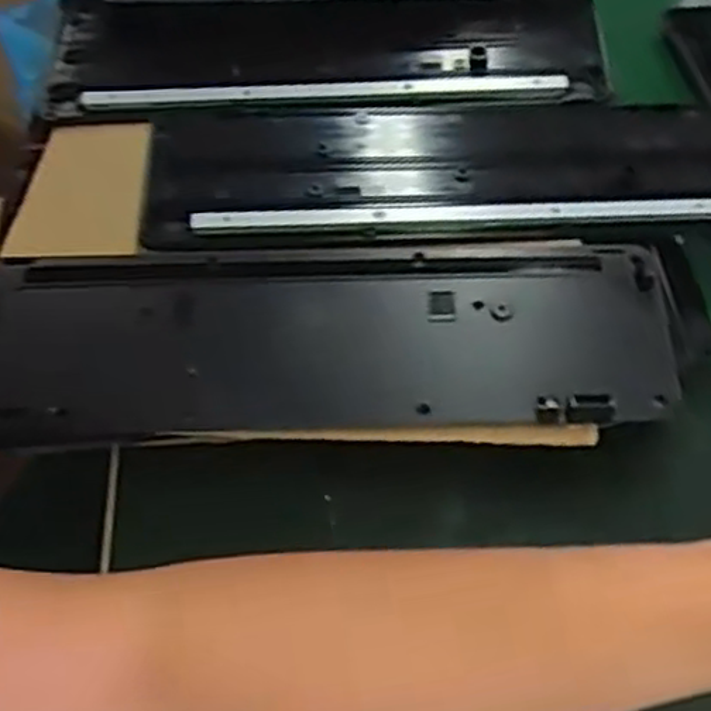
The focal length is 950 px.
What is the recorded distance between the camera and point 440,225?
0.519 metres

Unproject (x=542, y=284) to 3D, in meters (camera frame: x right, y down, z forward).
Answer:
(0.098, -0.037, 0.493)

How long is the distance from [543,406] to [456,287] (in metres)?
0.086

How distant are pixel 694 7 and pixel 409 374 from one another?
0.475m

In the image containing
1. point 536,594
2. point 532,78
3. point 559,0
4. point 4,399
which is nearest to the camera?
point 536,594

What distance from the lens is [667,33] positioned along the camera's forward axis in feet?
2.286

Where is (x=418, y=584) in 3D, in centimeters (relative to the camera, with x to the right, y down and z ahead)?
(2.3, 8.2, 34.9)

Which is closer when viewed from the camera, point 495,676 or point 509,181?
point 495,676

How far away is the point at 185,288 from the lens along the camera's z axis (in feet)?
1.666

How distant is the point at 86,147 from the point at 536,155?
0.272m

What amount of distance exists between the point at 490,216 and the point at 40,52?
40.4 centimetres

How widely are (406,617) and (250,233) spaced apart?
248 millimetres

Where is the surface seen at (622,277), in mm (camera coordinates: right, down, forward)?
(140, -41, 488)

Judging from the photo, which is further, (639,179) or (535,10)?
(535,10)

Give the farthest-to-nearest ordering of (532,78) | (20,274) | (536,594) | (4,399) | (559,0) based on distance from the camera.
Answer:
1. (559,0)
2. (532,78)
3. (20,274)
4. (4,399)
5. (536,594)

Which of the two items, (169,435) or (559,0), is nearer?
(169,435)

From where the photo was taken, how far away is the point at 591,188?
52.6 cm

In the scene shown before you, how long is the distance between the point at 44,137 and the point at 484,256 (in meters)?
0.290

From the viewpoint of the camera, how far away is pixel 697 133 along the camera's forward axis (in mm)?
550

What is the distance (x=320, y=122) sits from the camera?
569mm

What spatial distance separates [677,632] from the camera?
30.6 cm

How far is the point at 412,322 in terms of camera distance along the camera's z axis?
0.485 meters

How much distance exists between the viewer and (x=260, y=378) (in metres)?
0.475
